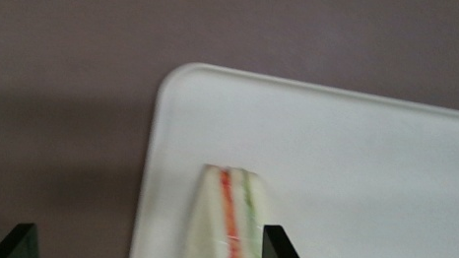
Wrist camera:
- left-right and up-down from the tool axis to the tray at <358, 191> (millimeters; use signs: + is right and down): 172, 53
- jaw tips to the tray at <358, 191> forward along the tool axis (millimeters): 173
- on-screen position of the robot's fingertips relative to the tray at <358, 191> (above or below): below
